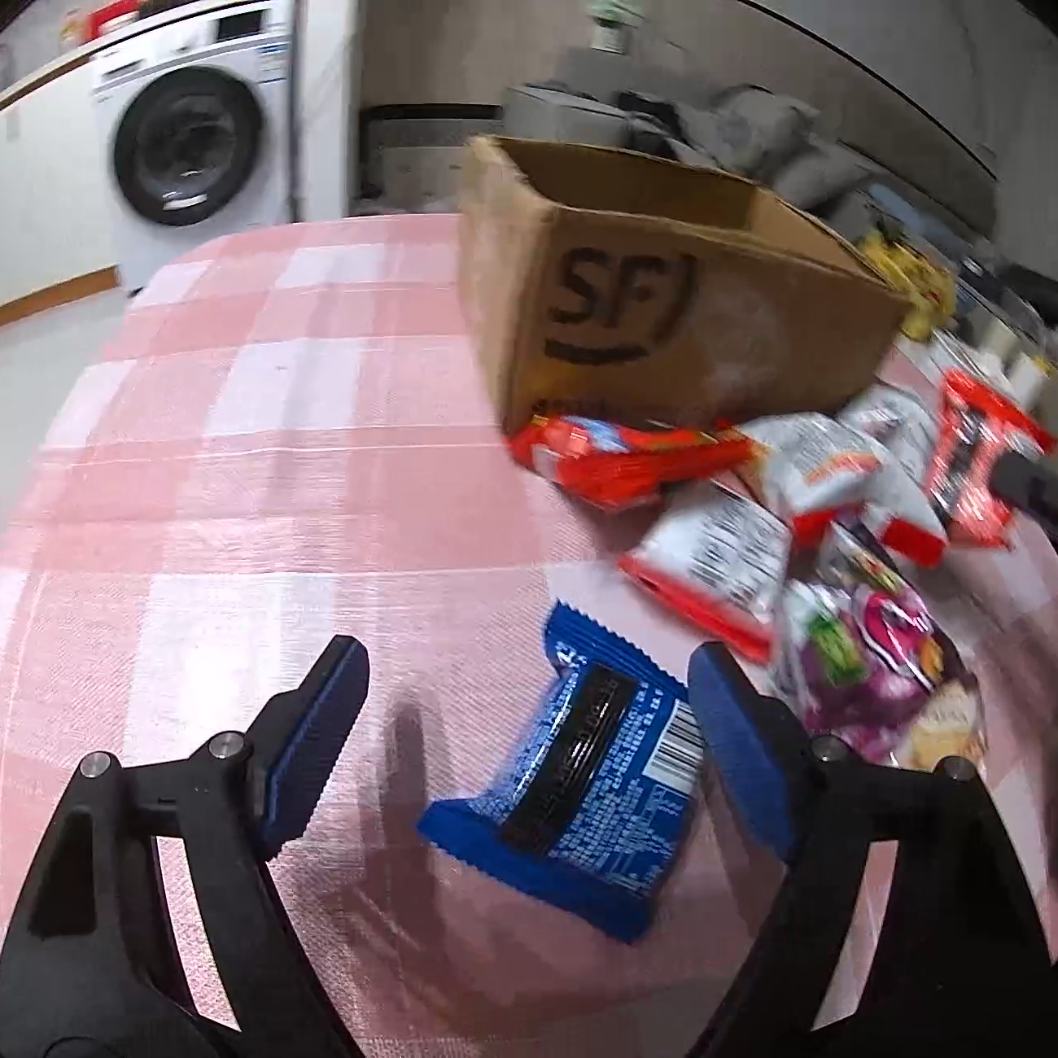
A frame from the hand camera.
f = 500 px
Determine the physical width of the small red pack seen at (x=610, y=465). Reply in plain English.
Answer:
Around 30 mm across.
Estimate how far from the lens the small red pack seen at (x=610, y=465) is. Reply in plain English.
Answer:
Roughly 172 mm from the viewpoint.
